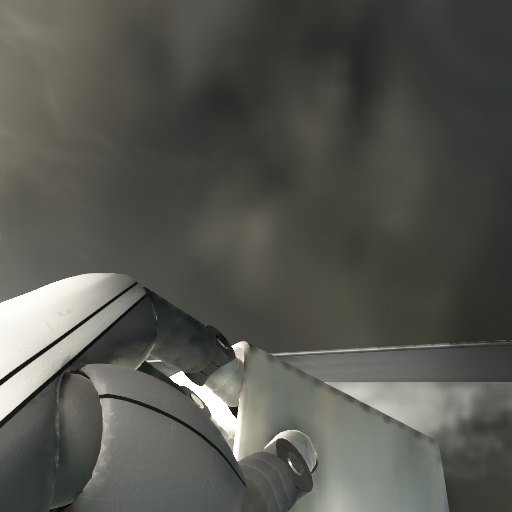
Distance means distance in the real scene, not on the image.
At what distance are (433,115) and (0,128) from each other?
5.71 inches

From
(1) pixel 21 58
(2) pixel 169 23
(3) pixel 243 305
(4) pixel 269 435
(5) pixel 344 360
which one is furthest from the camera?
(5) pixel 344 360

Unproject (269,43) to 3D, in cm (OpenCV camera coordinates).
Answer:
(0.3, -5.0, 11.0)

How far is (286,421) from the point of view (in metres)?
0.171

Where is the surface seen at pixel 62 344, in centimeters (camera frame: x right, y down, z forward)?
(-3.5, 1.6, 8.5)

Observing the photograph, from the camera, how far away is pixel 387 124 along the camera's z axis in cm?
11.9

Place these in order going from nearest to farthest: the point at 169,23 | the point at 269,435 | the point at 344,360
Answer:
1. the point at 169,23
2. the point at 269,435
3. the point at 344,360

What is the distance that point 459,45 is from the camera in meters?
0.098

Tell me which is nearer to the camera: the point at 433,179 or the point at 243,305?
the point at 433,179

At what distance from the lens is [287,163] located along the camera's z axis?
14.1 centimetres

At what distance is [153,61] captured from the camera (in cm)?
12.3

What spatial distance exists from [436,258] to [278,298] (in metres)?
0.078

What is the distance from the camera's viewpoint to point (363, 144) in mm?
127

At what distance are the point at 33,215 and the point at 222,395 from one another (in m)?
0.123

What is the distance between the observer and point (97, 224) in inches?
8.06

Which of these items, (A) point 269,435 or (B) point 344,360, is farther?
(B) point 344,360

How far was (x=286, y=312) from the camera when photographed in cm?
22.5

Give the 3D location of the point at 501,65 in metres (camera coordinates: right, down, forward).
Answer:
(0.052, -0.041, 0.099)

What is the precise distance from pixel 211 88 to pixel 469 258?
9.9 centimetres

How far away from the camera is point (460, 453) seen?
0.274 m

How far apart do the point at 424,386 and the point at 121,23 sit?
0.932ft

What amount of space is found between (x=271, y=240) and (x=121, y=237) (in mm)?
73
